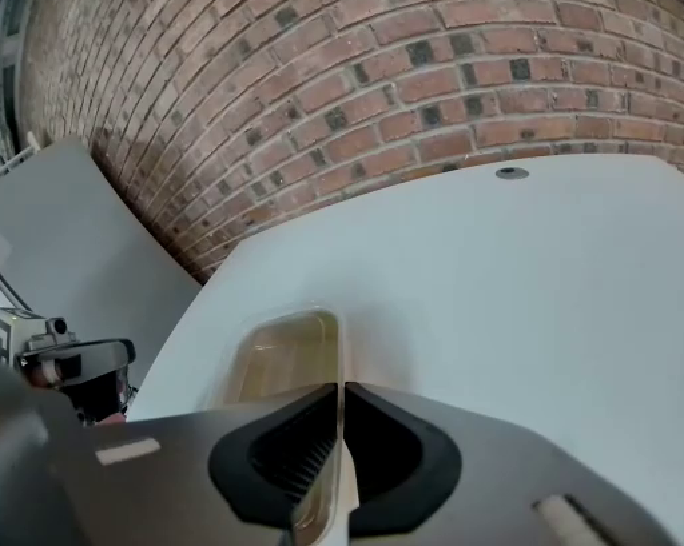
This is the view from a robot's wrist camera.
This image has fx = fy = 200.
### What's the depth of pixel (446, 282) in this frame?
about 19.2cm

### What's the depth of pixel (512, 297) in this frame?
about 14.7cm

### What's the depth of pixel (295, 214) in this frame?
about 53.5cm

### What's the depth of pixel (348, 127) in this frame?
about 36.4cm

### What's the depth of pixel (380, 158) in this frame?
about 39.5cm

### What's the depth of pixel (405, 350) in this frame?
about 16.2cm

